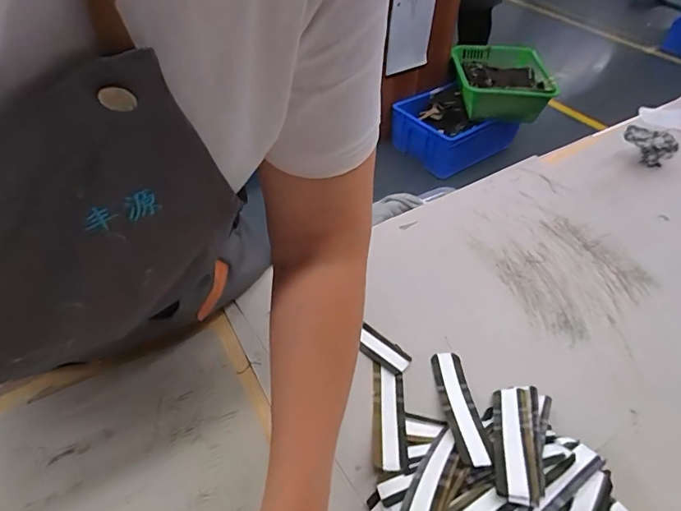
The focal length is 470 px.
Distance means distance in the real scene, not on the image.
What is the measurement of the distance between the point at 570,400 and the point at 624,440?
5.8cm

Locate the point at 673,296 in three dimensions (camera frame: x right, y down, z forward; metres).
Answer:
(0.419, 0.051, 0.589)

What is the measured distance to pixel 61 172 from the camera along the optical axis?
0.678 feet

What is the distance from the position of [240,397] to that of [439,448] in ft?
0.656

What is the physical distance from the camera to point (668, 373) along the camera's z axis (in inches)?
20.11

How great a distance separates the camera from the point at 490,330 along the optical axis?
0.549m

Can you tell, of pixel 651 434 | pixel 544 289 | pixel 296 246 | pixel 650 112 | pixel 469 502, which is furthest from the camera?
pixel 650 112

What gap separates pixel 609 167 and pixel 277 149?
69.4cm

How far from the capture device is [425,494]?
1.257 ft

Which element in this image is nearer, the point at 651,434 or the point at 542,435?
the point at 542,435

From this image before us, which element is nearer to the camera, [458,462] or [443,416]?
[458,462]

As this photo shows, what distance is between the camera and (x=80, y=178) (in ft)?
0.702

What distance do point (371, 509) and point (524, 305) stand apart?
0.999ft

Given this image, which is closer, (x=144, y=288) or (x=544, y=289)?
(x=144, y=288)

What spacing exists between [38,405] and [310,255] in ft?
1.082

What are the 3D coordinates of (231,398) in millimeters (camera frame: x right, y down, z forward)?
(-110, 144, 470)

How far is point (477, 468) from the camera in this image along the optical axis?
1.297ft

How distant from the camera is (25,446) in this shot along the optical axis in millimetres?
425

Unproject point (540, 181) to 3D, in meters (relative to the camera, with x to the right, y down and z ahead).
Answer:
(0.310, -0.114, 0.726)

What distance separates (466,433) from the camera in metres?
0.430

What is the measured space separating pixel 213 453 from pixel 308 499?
154mm

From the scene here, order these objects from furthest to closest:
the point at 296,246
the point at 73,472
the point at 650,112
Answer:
the point at 650,112, the point at 73,472, the point at 296,246

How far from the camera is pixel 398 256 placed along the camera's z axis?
623 mm
